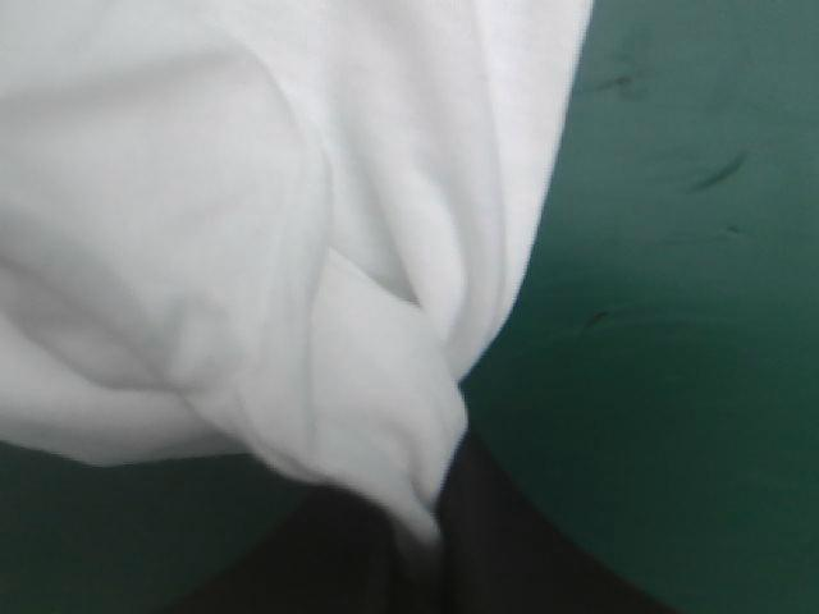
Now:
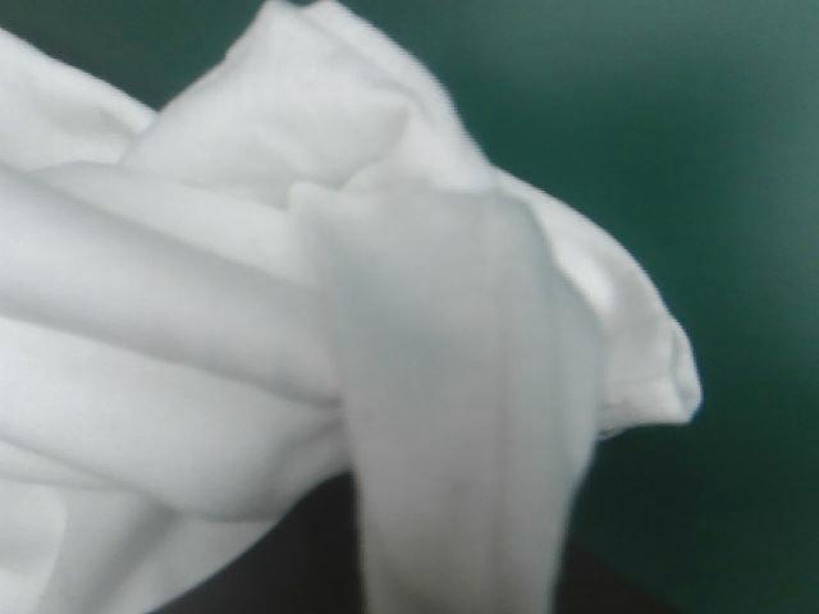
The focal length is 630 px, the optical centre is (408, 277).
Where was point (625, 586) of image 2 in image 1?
on the gripper
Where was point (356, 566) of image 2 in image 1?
on the gripper
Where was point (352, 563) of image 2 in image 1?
on the gripper
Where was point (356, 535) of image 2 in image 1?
on the gripper
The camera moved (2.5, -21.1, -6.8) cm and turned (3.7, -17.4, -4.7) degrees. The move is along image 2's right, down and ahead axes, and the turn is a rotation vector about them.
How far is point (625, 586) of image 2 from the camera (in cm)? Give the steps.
Same point in image 1: it moves with the camera, so can't triangulate
Estimated depth ≈ 6.5 cm
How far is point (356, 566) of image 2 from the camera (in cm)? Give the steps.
Same point in image 1: it moves with the camera, so can't triangulate
Estimated depth ≈ 6.8 cm
